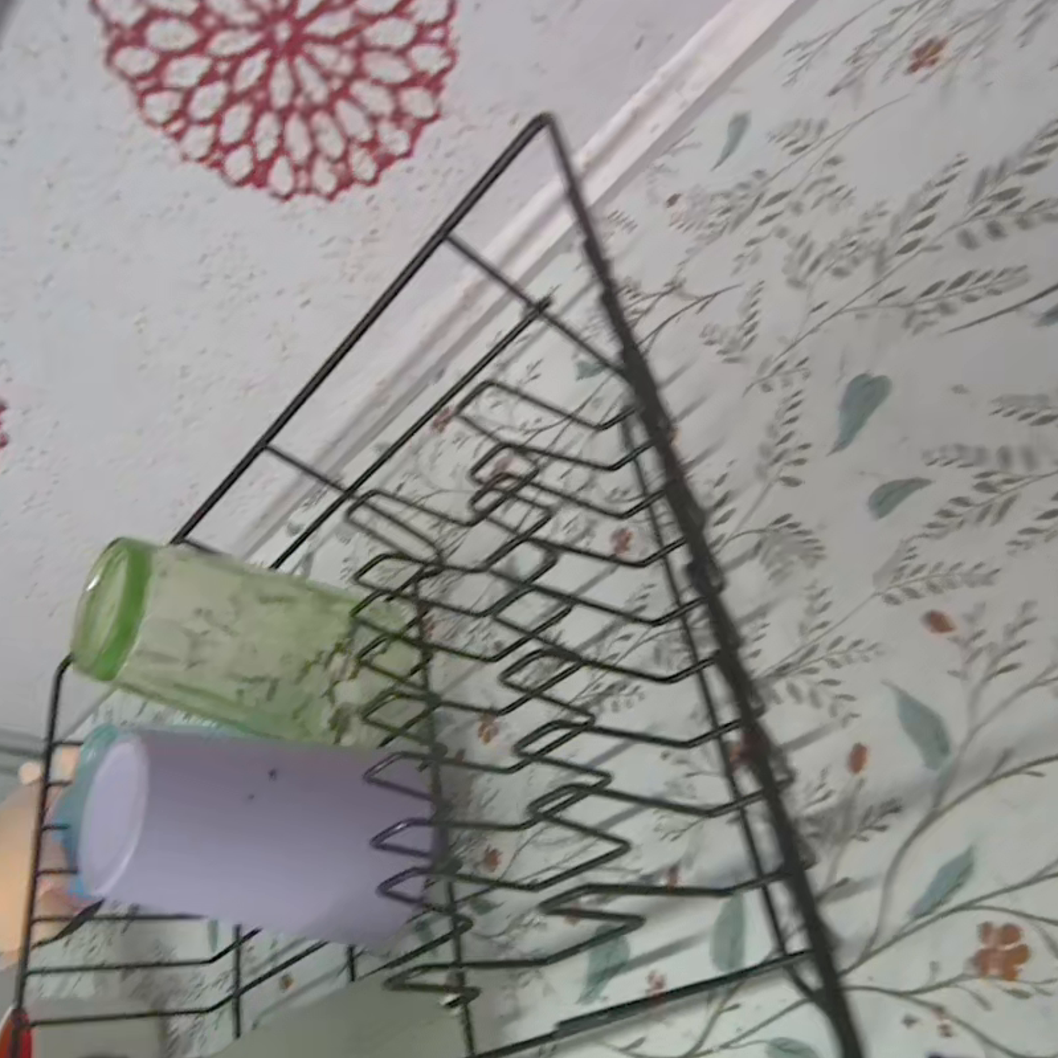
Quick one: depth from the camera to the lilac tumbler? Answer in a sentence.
The picture puts the lilac tumbler at a depth of 34.9 centimetres.
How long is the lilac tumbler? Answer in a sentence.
The maximum extent of the lilac tumbler is roughly 14.3 centimetres.
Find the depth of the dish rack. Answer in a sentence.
The estimated depth of the dish rack from the camera is 32.9 centimetres.
